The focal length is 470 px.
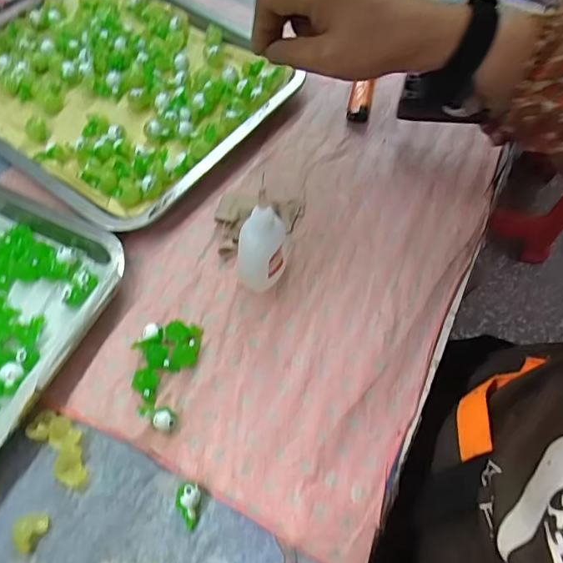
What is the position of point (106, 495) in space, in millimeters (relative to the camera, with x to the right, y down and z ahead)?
(-111, 135, 289)

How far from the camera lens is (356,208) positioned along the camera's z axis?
0.417 meters

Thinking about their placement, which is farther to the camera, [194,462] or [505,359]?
[505,359]

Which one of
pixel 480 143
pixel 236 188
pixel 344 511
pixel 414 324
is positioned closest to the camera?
pixel 344 511

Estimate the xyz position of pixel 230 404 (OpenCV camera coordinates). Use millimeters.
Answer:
(-36, 87, 327)

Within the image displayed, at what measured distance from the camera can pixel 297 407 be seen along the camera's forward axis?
332mm

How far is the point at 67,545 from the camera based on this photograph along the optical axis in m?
0.275

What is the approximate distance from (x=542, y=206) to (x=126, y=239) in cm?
127.8

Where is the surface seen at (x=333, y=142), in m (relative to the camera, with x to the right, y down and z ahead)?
(0.047, -0.128, 0.448)

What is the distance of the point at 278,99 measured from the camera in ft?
1.482

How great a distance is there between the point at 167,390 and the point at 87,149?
23.0 centimetres

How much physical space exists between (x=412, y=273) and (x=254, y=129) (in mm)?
186

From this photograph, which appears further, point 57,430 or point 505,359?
point 505,359

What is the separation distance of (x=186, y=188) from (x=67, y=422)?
0.200 meters

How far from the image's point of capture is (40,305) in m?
0.350

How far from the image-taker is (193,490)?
0.283 metres

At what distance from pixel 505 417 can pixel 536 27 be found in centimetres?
27.2

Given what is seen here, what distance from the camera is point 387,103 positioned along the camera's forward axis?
0.463 meters

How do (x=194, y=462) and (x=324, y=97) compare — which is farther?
(x=324, y=97)

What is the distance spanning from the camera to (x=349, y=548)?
0.287 m

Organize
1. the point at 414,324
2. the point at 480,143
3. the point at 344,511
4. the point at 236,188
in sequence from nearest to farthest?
the point at 344,511, the point at 414,324, the point at 236,188, the point at 480,143

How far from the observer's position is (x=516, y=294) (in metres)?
1.201

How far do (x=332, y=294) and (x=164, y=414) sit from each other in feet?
0.513
